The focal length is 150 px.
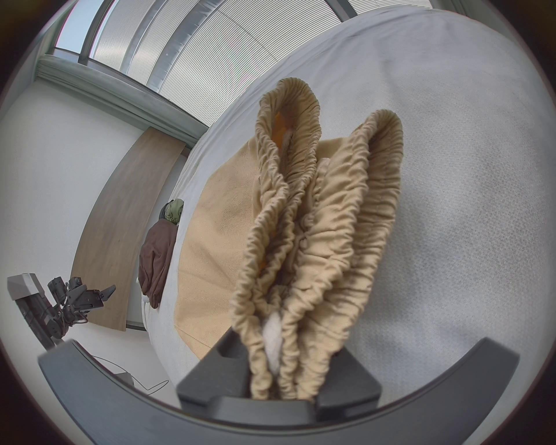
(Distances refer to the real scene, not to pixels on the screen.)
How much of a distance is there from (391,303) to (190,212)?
454 millimetres

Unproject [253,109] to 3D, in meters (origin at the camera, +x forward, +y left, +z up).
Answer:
(0.351, 0.065, 0.311)

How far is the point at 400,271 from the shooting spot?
6.4 cm

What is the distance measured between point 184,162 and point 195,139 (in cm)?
22.8

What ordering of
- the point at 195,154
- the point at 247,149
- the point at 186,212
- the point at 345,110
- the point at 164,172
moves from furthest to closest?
the point at 164,172 > the point at 195,154 > the point at 186,212 > the point at 247,149 > the point at 345,110

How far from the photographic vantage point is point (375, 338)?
0.194 ft

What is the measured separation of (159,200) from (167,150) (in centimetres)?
46.8

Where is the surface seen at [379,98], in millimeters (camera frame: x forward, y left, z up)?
(101, -98, 119)

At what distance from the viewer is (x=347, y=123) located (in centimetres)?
12.0

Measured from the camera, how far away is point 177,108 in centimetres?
90.3

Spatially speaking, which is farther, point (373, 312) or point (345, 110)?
point (345, 110)

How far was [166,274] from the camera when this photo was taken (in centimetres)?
38.8

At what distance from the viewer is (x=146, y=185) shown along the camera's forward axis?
0.844 meters

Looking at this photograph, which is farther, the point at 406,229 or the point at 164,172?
the point at 164,172

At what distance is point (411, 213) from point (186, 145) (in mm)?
1592

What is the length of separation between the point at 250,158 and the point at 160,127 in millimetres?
1447

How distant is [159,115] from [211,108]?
17.12 inches

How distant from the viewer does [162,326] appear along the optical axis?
29.9 centimetres

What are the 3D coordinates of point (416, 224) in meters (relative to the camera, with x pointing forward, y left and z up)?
(0.065, -0.077, -0.001)

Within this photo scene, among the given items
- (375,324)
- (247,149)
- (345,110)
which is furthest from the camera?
(247,149)

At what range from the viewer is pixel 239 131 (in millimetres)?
346

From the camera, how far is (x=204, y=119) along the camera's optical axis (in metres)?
1.069
